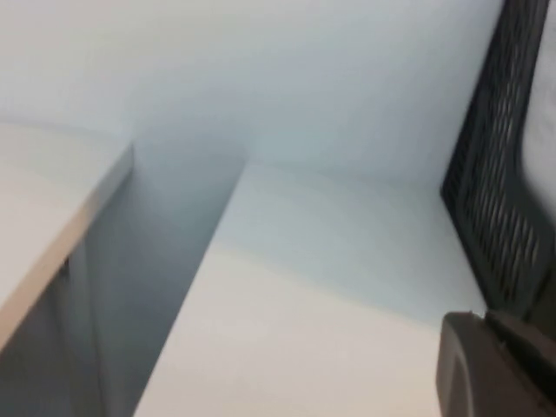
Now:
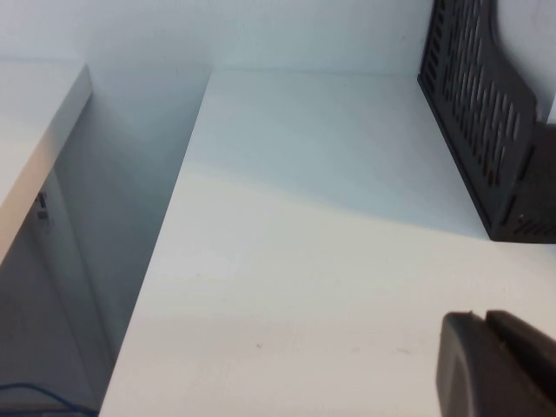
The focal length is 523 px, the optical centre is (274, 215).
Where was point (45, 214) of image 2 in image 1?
[67, 274]
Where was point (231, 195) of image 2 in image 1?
[254, 280]
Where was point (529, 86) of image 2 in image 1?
[549, 215]
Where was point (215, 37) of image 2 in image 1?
[255, 132]
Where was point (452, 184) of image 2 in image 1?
[468, 297]
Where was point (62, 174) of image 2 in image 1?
[90, 238]
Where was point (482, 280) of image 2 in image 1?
hidden
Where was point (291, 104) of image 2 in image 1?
[318, 200]
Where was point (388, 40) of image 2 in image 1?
[415, 154]
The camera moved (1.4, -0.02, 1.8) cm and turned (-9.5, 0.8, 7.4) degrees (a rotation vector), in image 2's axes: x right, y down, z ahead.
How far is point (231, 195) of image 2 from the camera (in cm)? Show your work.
In image 1: (254, 280)
Lens distortion: small
With the camera's turn undone = (254, 280) rotated by (9.5, -0.8, -7.4) degrees = (250, 196)
Parallax in x = 250 - 231 = 19 px
Pixels from centre = 250 - 274 = -24 px
Depth = (focal length · move right - pixels from centre · move ahead) / parallax = (523 · 1.4 - (-24) · 1.8) / 19 = (732.2 - (-43.2)) / 19 = 775.4 / 19 = 40.8 cm
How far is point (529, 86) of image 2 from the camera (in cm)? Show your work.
In image 1: (549, 215)
Lens distortion: small
With the camera's turn undone = (549, 215) rotated by (9.5, -0.8, -7.4) degrees = (537, 92)
Parallax in x = 537 - 529 = 8 px, too small to triangulate
Depth by eye ≈ 35.6 cm
